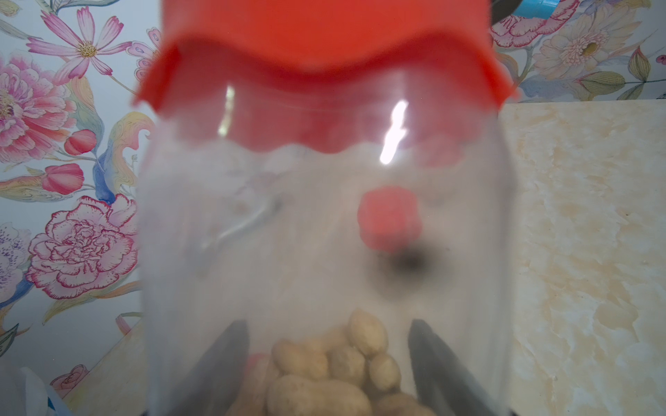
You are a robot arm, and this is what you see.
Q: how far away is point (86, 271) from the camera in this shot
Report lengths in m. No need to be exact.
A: roughly 0.37m
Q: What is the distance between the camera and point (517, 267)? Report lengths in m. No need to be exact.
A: roughly 0.30m
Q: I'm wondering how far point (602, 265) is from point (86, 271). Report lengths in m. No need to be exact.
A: roughly 0.71m
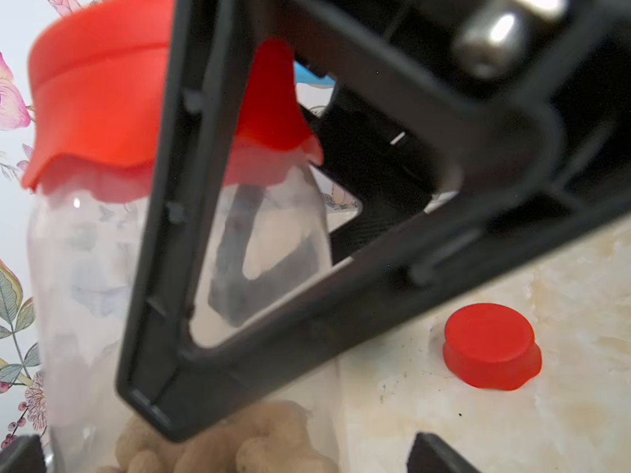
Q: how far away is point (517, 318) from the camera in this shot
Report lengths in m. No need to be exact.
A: roughly 0.38m
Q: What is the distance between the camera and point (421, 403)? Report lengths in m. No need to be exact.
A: roughly 0.36m
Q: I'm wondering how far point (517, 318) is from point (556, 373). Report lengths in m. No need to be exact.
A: roughly 0.05m
